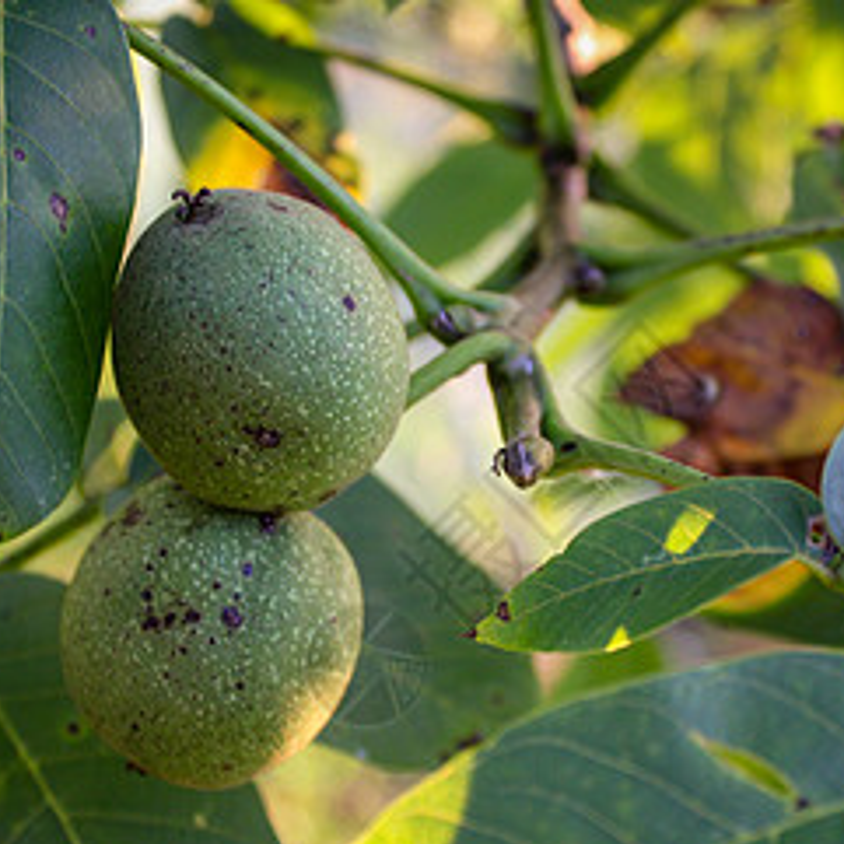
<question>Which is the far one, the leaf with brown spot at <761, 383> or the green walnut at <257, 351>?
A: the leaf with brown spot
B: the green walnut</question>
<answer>A</answer>
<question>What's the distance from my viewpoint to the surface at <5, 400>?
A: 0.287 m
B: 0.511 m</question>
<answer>A</answer>
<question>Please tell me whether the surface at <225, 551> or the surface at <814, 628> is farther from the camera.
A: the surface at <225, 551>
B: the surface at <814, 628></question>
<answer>B</answer>
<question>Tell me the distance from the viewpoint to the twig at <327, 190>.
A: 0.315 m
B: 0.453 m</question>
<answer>A</answer>
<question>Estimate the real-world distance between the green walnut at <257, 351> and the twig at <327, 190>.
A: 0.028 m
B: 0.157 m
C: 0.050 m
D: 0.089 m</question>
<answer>A</answer>
